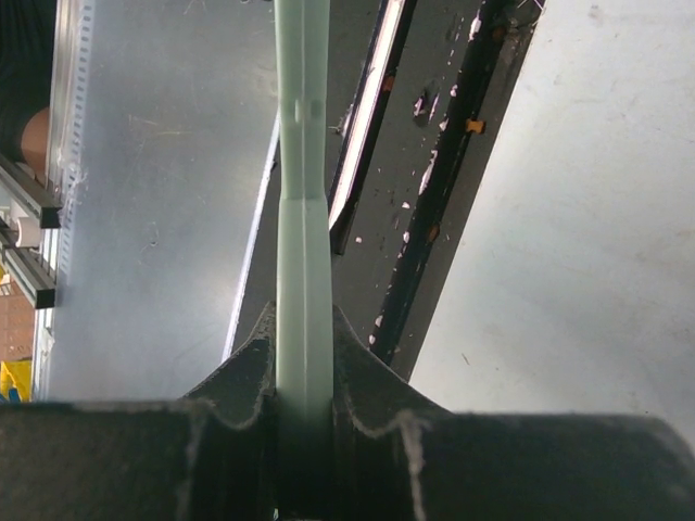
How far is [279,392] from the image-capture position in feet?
0.270

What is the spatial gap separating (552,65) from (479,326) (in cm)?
12.8

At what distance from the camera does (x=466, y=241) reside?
0.249 metres

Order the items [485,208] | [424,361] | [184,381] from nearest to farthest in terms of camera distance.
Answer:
[485,208] → [424,361] → [184,381]

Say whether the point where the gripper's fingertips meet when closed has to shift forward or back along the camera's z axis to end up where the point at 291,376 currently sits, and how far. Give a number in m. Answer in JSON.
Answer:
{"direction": "back", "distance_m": 0.066}

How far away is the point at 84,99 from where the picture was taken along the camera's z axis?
526mm

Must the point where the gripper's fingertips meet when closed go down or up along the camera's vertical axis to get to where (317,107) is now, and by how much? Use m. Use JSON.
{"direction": "up", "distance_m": 0.045}

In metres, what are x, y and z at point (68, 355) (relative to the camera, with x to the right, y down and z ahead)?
(-0.383, 0.131, 0.612)

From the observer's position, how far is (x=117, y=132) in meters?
0.478

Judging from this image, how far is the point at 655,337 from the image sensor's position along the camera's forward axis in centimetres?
20.0

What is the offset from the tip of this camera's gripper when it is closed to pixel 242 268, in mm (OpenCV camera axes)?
(-68, -11, 209)

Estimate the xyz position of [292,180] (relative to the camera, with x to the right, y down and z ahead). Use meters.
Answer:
(-0.011, -0.015, 0.089)

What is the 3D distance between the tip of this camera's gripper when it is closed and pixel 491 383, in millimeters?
137

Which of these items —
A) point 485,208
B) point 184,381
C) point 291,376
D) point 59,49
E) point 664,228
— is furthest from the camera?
point 59,49

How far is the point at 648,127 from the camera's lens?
19.6cm

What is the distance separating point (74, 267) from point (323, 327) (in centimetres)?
60.6

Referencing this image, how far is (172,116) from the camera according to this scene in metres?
0.409

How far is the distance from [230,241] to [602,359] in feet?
0.862

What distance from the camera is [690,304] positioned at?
0.192 metres

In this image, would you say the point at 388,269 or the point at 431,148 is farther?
the point at 388,269

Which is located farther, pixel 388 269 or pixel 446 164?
pixel 388 269

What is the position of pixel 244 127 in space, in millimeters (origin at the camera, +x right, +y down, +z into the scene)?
(-78, -100, 347)

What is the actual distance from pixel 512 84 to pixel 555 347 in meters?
0.127

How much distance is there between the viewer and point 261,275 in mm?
343

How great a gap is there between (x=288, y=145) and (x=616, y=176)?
6.76 inches

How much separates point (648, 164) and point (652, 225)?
25mm
